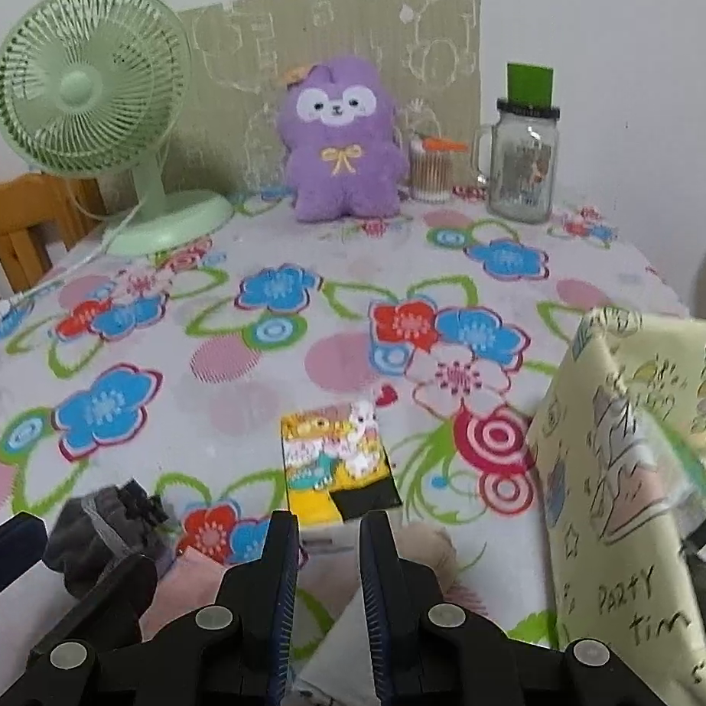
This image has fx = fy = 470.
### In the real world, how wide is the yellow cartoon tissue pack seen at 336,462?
0.051 m

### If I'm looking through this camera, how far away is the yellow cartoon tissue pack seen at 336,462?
0.230 m

